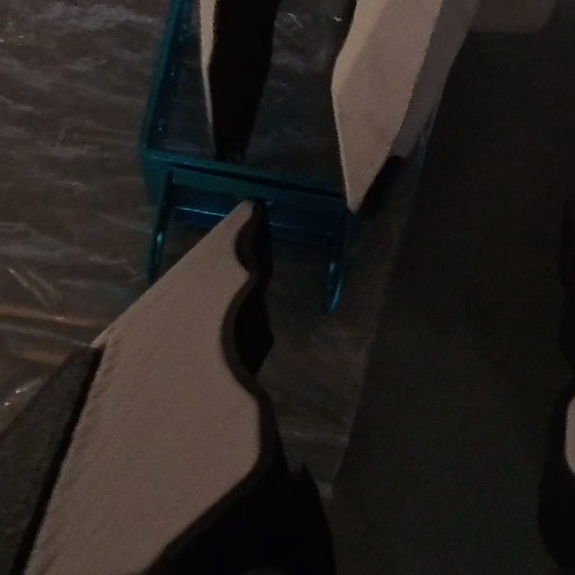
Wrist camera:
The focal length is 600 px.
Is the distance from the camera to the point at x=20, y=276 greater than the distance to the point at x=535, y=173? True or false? False
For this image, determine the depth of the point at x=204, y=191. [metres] About 0.149 metres
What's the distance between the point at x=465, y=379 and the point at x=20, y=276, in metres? About 0.114 metres
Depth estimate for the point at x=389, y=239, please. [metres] About 0.171 metres
